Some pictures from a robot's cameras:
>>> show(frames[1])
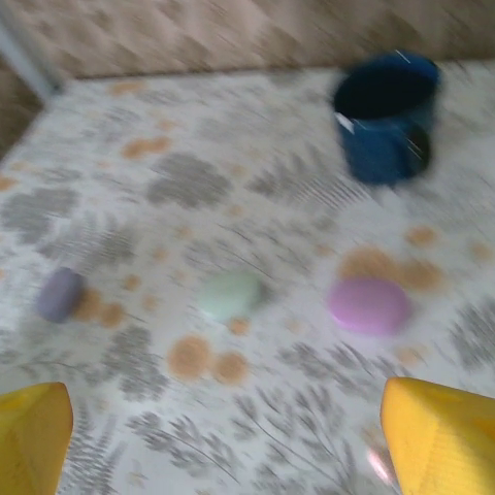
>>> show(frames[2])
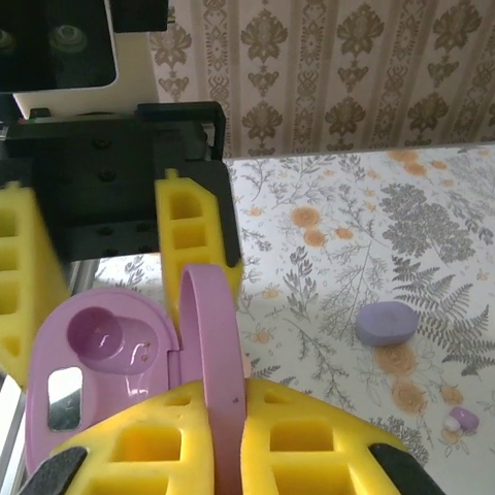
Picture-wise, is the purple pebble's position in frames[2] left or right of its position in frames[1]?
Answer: right
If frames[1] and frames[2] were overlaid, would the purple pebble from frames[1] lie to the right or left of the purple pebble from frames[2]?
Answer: left
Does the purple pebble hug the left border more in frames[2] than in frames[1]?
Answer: no
